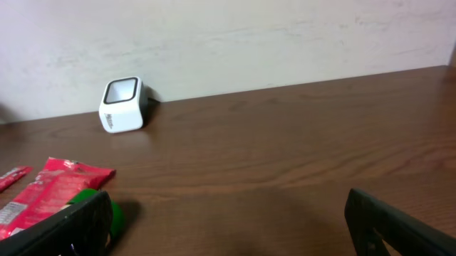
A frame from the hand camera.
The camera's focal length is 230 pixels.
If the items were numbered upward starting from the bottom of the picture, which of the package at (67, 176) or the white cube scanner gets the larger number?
the white cube scanner
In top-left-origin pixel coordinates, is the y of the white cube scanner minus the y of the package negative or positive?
negative
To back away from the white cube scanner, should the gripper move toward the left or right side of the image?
right
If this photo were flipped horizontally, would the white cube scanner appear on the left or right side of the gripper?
right
